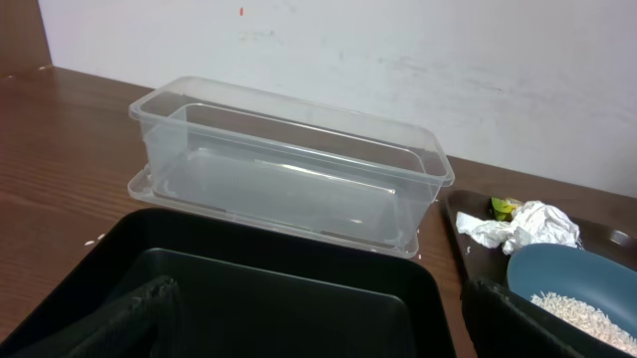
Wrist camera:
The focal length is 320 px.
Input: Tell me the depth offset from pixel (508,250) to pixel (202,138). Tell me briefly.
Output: Close to -2.4 inches.
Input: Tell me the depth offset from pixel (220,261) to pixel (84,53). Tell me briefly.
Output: Close to 11.3 inches.
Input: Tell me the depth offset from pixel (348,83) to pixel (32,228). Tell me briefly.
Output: Close to -11.0 inches.
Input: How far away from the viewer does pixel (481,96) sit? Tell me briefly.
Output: 22.0 inches.
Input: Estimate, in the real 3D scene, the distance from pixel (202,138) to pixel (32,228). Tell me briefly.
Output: Approximately 6.7 inches.
